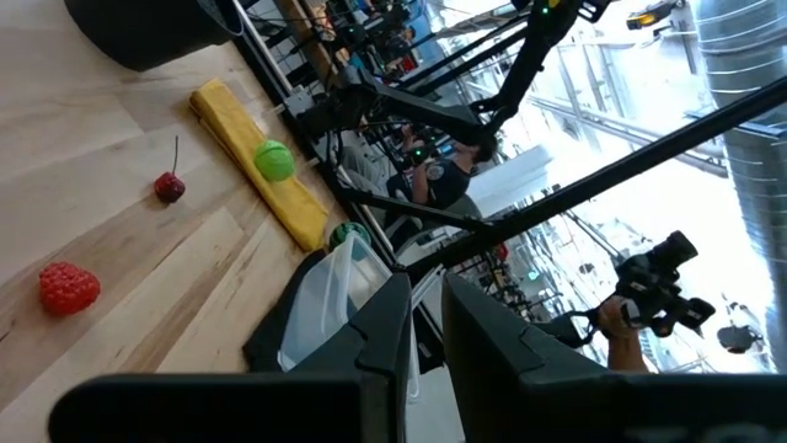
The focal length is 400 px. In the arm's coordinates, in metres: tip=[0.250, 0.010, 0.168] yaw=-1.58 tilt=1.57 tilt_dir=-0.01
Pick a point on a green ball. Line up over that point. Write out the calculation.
Green ball: pixel (274, 161)
Going straight down, the gripper lands: below the picture
Error right in the picture ≈ -0.047 m
Error up in the picture ≈ 0.392 m
Picture right, in the arm's axes = (cos(yaw), sin(yaw)) = (cos(-1.58), sin(-1.58)) = (-0.009, -1.000)
Picture up, in the arm's axes = (-sin(yaw), cos(yaw)) = (1.000, -0.009)
Move = error right × picture right + error up × picture up = -0.047 × (-0.009, -1.000) + 0.392 × (1.000, -0.009) = (0.392, 0.043) m
New position = tip + move = (0.250, 0.010) + (0.392, 0.043) = (0.642, 0.053) m
Distance to move = √(0.392² + 0.043²) = 0.394 m
Lined up before moving (within 0.02 m)? 0.394 ≥ 0.02, so no
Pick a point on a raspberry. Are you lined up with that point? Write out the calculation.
Raspberry: pixel (69, 283)
Going straight down, the gripper lands: below the picture
Error right in the picture ≈ -0.052 m
Error up in the picture ≈ 0.082 m
Picture right, in the arm's axes = (cos(yaw), sin(yaw)) = (cos(-1.58), sin(-1.58)) = (-0.009, -1.000)
Picture up, in the arm's axes = (-sin(yaw), cos(yaw)) = (1.000, -0.009)
Move = error right × picture right + error up × picture up = -0.052 × (-0.009, -1.000) + 0.082 × (1.000, -0.009) = (0.082, 0.051) m
New position = tip + move = (0.250, 0.010) + (0.082, 0.051) = (0.332, 0.061) m
Distance to move = √(0.082² + 0.051²) = 0.097 m
Lined up (within 0.02 m)? 0.097 ≥ 0.02, so no
